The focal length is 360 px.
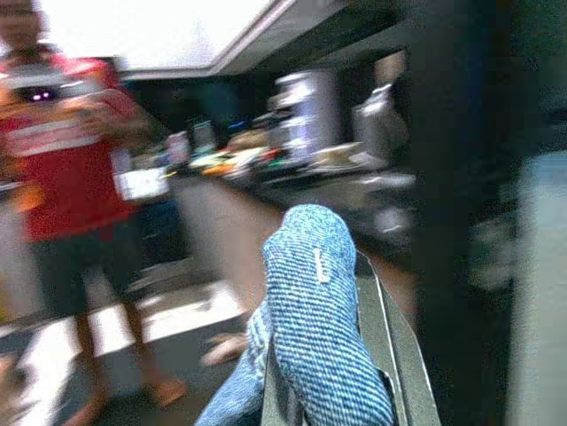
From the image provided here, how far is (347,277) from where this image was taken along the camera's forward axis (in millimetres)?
75

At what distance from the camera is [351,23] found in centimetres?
103.5

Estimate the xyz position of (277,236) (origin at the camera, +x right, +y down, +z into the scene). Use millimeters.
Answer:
(-2, 5, 80)

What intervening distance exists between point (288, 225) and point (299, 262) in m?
0.014

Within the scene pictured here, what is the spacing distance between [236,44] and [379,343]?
1.578 metres

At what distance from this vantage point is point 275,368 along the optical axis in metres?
0.071

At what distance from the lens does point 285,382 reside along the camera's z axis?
0.216ft

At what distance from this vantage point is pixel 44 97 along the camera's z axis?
1.004 m

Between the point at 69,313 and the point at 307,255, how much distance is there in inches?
50.72

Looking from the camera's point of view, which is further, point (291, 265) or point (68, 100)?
point (68, 100)

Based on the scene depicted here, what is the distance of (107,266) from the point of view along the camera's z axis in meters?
1.146

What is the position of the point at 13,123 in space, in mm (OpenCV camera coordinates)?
(-759, -247, 1003)

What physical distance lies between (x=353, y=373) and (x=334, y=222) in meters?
0.037

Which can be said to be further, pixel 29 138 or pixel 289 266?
pixel 29 138

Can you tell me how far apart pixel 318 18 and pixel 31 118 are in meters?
0.859

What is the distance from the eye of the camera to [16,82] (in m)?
0.981

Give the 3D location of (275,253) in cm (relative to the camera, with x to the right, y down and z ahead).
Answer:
(-0.2, 0.9, 7.6)

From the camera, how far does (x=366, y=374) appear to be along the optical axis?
61 millimetres

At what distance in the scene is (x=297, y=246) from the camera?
0.075m

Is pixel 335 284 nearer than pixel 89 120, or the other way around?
pixel 335 284
